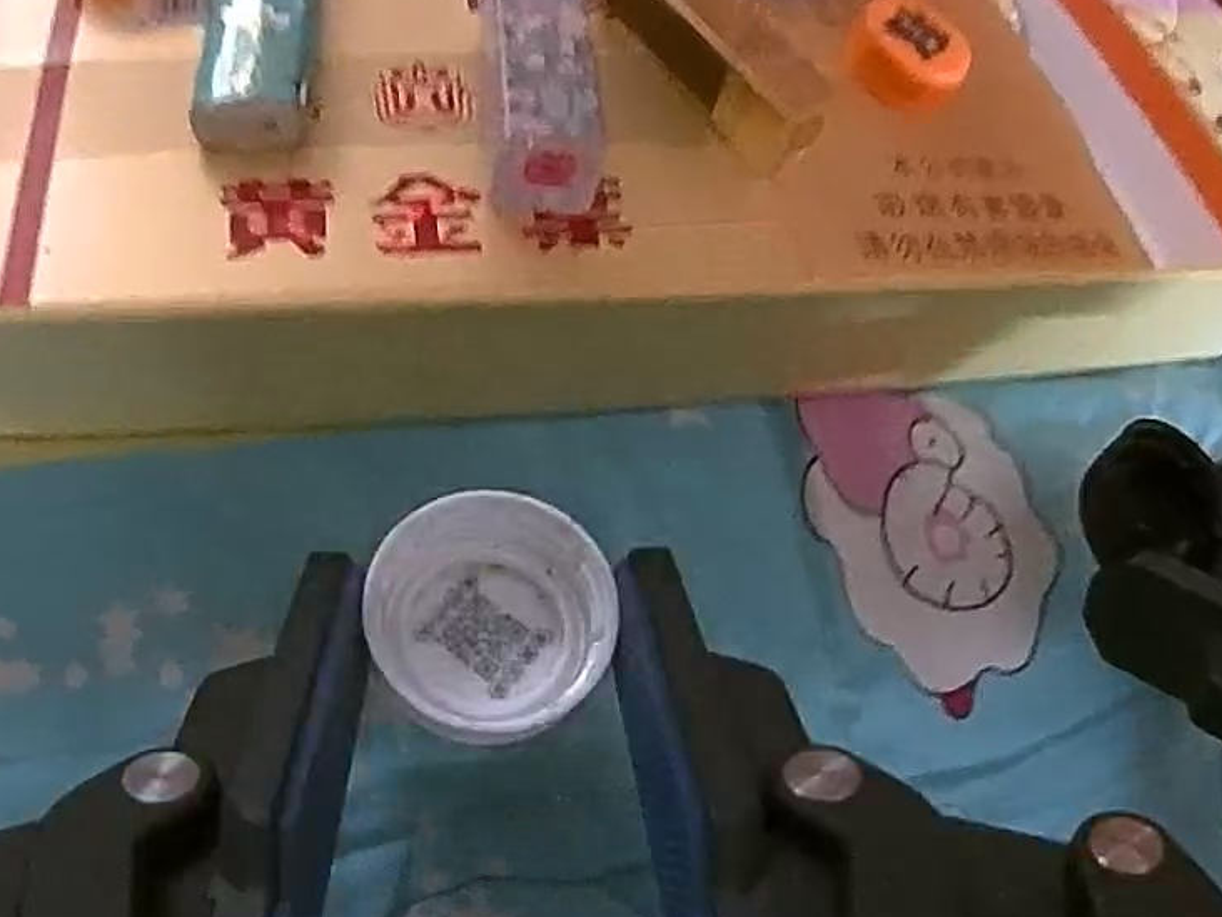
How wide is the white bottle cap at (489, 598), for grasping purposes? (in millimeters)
It's about 31 mm across.
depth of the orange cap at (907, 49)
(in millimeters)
I'd estimate 225 mm.
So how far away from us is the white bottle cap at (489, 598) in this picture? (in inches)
Approximately 5.0 in.
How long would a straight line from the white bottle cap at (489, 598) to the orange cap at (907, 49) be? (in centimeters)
Roughly 17.1 cm in a straight line.
